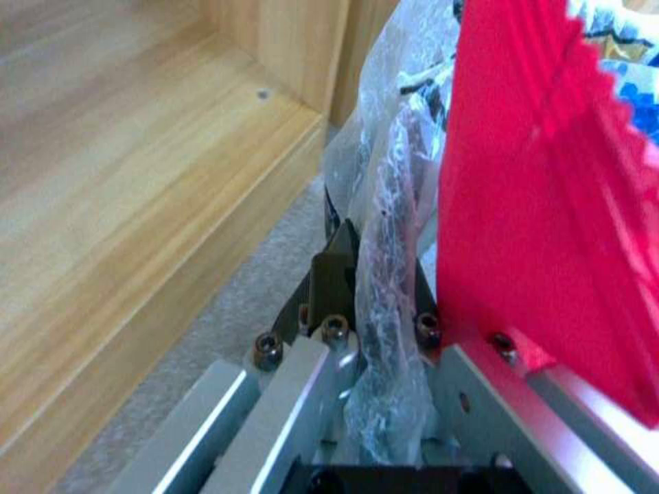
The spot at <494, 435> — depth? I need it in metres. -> Looks like 0.074 m.
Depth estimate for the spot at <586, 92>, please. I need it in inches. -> I'd estimate 2.6 in.
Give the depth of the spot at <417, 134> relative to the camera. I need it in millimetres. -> 126 mm from the camera.
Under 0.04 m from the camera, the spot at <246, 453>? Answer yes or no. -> no
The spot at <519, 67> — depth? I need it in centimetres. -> Close to 7.3 cm.
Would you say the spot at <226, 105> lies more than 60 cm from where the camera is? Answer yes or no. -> no
